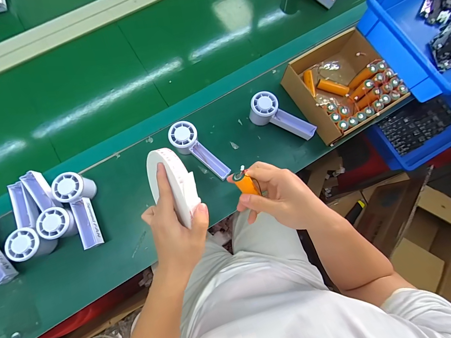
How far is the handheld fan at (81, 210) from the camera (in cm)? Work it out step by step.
Edges: (63, 172), (103, 242)
Actual span ≈ 16.0 cm
Span in the image = √((103 - 63)² + (242 - 172)²) = 81 px
Focal length ≈ 220 px
Distance from the camera = focal length · actual span / span in the image = 220 · 16.0 / 81 = 43.5 cm
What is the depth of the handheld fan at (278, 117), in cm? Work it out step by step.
Edges: (250, 106), (316, 127)
Actual span ≈ 15.3 cm
Span in the image = √((316 - 250)² + (127 - 106)²) = 69 px
Distance from the camera = focal length · actual span / span in the image = 220 · 15.3 / 69 = 48.8 cm
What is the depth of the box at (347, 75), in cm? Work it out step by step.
Edges: (313, 48), (369, 124)
Actual span ≈ 21.0 cm
Span in the image = √((369 - 313)² + (124 - 48)²) = 94 px
Distance from the camera = focal length · actual span / span in the image = 220 · 21.0 / 94 = 49.1 cm
